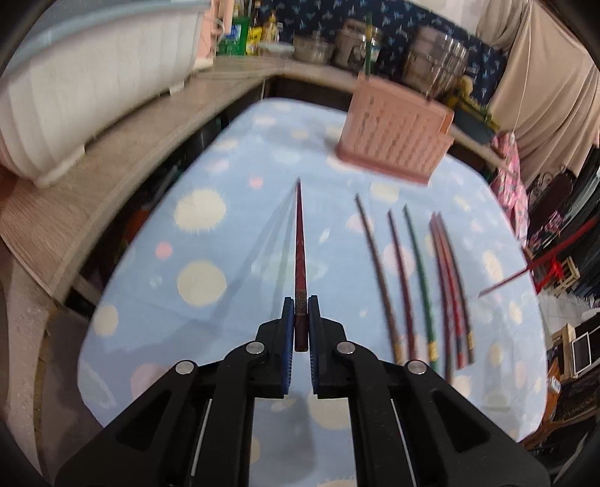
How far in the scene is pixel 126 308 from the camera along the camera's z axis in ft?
0.537

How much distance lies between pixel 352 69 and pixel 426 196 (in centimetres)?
79.1

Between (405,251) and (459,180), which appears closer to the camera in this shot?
(405,251)

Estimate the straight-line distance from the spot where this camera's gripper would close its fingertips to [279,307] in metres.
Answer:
0.076

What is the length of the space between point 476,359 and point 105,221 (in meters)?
0.423

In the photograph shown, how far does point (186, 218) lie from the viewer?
23.6cm

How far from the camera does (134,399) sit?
0.390ft

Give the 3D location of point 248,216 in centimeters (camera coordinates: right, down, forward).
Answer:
(-5.8, -3.0, 25.4)

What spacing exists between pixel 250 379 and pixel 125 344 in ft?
0.555

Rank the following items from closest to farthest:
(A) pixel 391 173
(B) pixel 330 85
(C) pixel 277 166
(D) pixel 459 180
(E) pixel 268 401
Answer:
(E) pixel 268 401
(C) pixel 277 166
(A) pixel 391 173
(D) pixel 459 180
(B) pixel 330 85

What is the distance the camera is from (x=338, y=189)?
0.311m

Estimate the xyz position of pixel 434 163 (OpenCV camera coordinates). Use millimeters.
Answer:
(238, -142, 344)

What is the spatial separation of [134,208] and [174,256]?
278 mm

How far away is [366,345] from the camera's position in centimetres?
19.2

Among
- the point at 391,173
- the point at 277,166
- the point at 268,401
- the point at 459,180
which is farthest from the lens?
the point at 459,180

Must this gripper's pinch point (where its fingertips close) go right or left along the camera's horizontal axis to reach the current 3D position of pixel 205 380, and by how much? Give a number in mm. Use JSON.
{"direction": "left", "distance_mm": 30}

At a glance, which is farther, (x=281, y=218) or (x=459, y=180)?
(x=459, y=180)

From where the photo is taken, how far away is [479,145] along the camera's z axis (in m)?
0.702

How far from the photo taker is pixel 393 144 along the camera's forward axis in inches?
12.74

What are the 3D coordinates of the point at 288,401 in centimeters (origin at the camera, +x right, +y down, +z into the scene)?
(-1.0, 12.6, 15.3)

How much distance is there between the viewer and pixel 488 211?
39.7 cm

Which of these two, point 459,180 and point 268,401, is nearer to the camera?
point 268,401

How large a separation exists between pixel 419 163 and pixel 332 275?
26.7cm

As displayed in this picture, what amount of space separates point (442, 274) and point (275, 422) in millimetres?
257

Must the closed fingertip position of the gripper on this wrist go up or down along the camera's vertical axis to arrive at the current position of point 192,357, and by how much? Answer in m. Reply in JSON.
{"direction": "down", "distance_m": 0.059}

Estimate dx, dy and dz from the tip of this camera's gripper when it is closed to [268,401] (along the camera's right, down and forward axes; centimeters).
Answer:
(-2.5, 9.1, 1.9)

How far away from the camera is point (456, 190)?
0.404 meters
